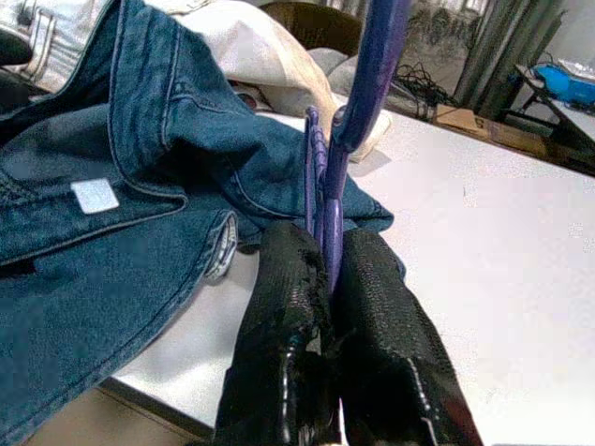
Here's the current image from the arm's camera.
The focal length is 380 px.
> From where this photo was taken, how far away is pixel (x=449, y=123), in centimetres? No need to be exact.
126cm, roughly.
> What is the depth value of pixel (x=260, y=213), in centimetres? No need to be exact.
Maybe 28cm.
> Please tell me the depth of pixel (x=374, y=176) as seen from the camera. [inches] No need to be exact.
It's about 19in away.
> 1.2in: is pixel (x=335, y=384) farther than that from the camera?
yes
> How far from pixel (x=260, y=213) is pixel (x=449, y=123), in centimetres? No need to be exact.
Roughly 116cm.
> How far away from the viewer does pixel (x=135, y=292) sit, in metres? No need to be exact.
Estimated at 0.23m.
